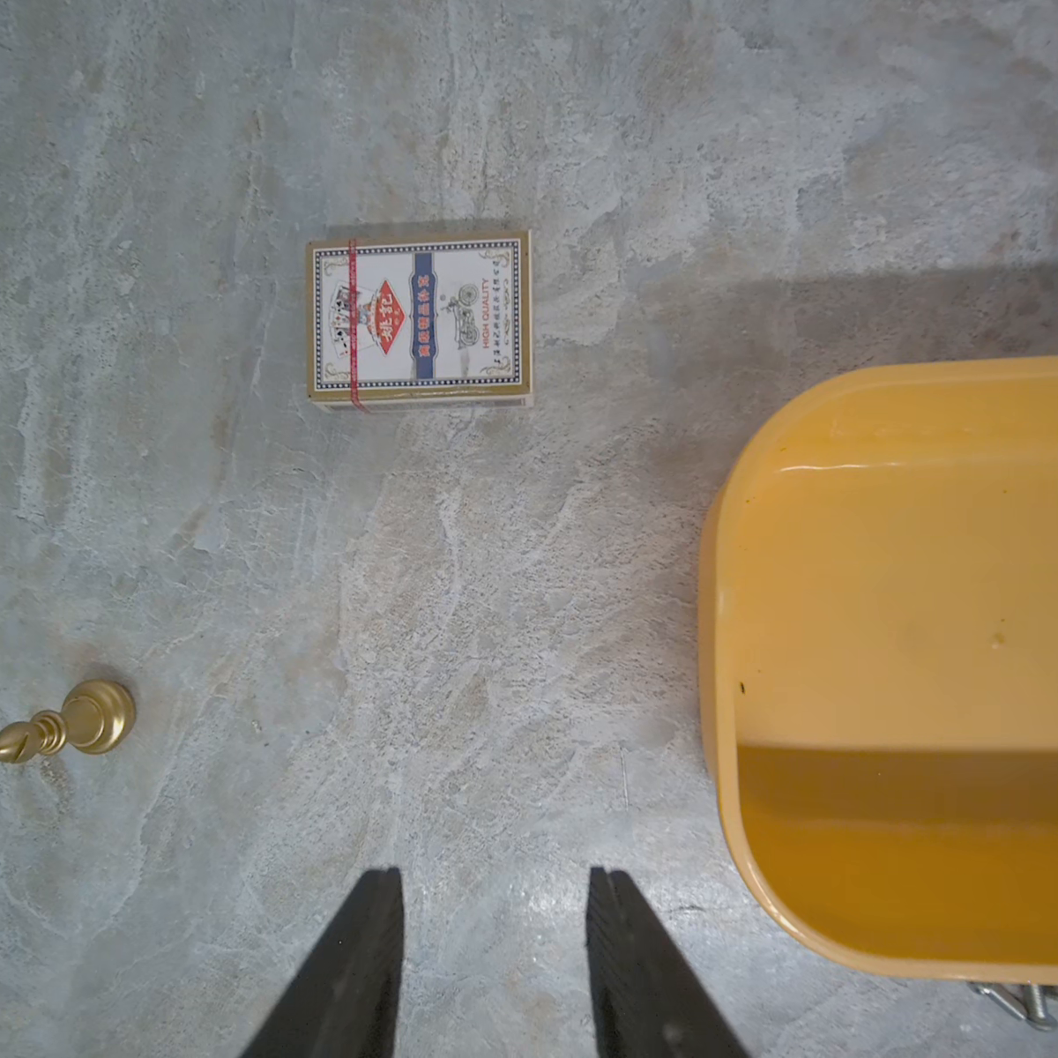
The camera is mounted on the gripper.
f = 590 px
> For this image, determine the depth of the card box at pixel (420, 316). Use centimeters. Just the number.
22.5
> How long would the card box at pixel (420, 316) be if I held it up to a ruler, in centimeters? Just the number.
8.5
